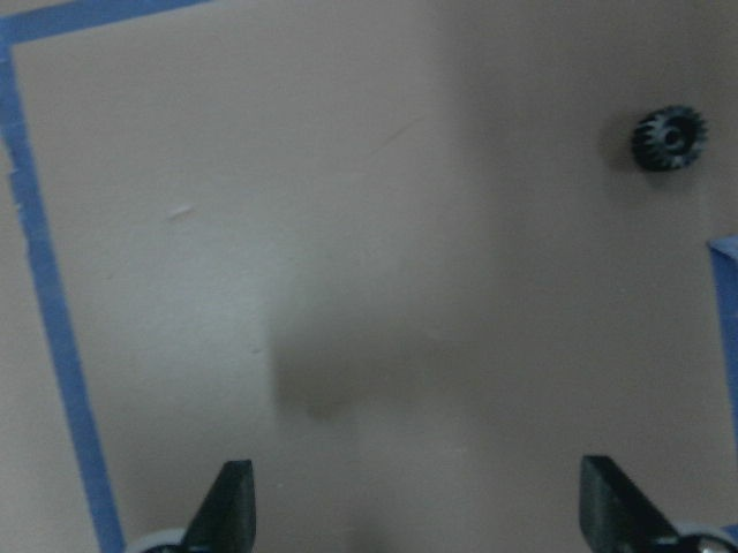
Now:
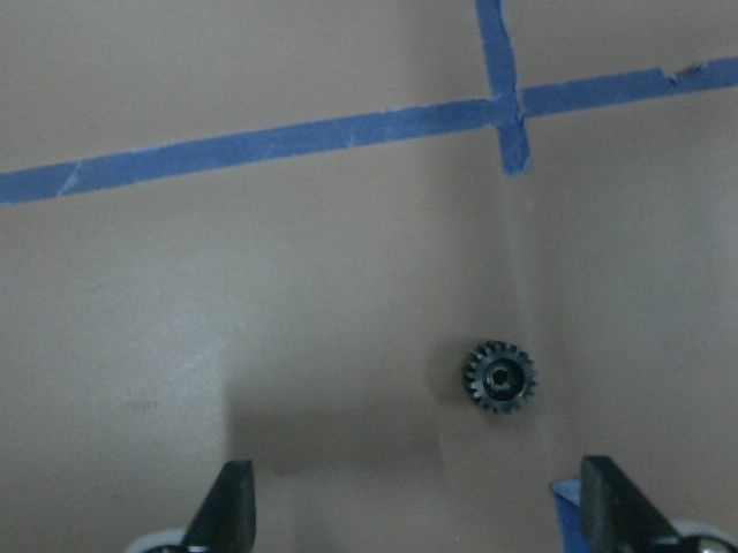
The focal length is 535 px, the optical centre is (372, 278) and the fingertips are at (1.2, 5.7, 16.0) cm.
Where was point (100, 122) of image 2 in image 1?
out of view
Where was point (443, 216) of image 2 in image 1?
out of view
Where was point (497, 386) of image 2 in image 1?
[669, 146]
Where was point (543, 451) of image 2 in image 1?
[703, 210]
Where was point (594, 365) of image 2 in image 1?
out of view
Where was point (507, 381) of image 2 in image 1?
[679, 139]
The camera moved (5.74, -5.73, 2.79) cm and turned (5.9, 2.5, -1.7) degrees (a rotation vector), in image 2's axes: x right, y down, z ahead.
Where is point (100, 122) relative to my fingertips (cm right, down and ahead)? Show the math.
In image 1: out of view, so can't triangulate
Depth by eye ≈ 16.6 cm
Right of the camera = (x - centre x) × depth / focal length = (100 - 372) × 16.6 / 535 = -8.4 cm
Down from the camera = (y - centre y) × depth / focal length = (122 - 278) × 16.6 / 535 = -4.8 cm
Offset = (right, down, depth) - fingertips = (-8.4, -4.8, 16.6) - (1.2, 5.7, 16.0) = (-9.6, -10.5, 0.6) cm
If I closed now, would that point be between the fingertips? no
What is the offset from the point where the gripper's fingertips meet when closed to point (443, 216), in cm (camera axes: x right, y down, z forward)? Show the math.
In image 1: out of view, so can't triangulate
Depth by eye ≈ 17.3 cm
Right of the camera = (x - centre x) × depth / focal length = (443 - 372) × 17.3 / 535 = 2.3 cm
Down from the camera = (y - centre y) × depth / focal length = (216 - 278) × 17.3 / 535 = -2.0 cm
Offset = (right, down, depth) - fingertips = (2.3, -2.0, 17.3) - (1.2, 5.7, 16.0) = (1.1, -7.7, 1.3) cm
If I closed now, would that point be between the fingertips? no
